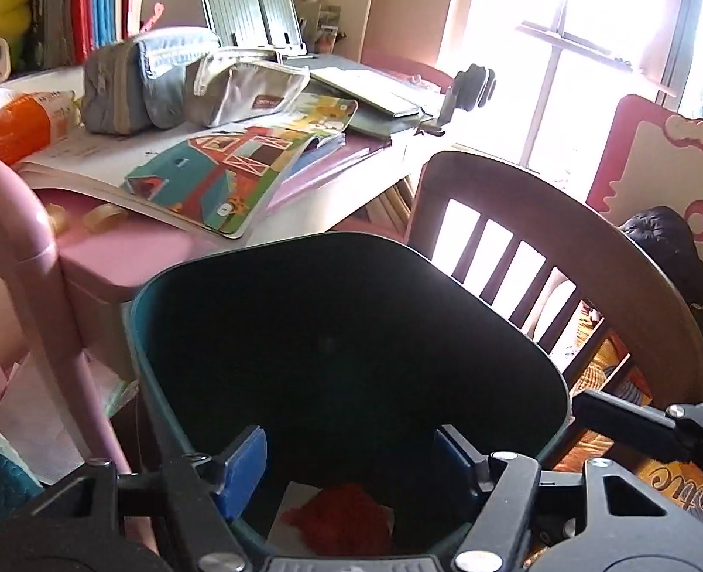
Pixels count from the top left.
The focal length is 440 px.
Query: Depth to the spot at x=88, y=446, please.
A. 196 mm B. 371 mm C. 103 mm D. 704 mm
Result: B.
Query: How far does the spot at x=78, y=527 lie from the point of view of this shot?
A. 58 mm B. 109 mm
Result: A.
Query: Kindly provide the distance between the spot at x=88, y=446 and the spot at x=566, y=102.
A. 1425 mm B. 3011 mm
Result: B.
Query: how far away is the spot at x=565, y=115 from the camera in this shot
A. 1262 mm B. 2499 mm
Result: B.
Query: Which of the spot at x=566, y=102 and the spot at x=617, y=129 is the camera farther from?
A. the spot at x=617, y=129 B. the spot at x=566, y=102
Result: B.
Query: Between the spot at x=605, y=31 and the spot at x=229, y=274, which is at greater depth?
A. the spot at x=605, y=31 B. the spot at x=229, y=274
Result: A.
